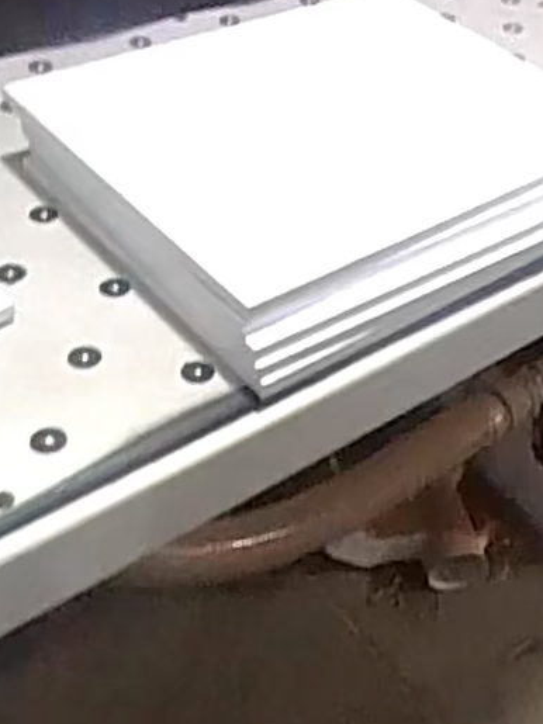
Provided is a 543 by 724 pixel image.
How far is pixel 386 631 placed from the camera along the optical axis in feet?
5.23

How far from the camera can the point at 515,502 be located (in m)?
1.55

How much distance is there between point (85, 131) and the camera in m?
0.83

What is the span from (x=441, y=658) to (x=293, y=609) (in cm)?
26.5

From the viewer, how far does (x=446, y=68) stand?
0.88 m

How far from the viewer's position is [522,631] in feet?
5.33

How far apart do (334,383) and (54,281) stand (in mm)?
202

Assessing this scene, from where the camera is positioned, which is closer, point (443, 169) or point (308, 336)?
point (308, 336)

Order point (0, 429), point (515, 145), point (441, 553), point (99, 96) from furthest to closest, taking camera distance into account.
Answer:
point (441, 553) → point (515, 145) → point (99, 96) → point (0, 429)

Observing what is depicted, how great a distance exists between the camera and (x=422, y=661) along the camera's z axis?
5.273ft

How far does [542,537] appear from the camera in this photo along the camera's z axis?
1.58 m

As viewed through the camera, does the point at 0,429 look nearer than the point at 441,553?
Yes

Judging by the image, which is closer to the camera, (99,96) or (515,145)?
(99,96)

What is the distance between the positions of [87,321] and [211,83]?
302mm

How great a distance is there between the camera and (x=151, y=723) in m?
1.54

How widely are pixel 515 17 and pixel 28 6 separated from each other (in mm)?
480

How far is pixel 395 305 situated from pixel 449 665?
1.14m

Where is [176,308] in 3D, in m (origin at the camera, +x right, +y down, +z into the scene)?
(-0.060, -0.034, 0.637)

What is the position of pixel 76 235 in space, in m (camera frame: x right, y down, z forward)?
(-0.135, -0.088, 0.706)

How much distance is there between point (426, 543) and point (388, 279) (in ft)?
3.31

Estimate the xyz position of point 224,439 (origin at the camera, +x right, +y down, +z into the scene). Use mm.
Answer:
(-28, 46, 598)

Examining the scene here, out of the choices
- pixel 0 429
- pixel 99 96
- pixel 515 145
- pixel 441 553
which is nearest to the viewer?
pixel 0 429

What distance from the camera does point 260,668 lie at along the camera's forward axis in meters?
1.57
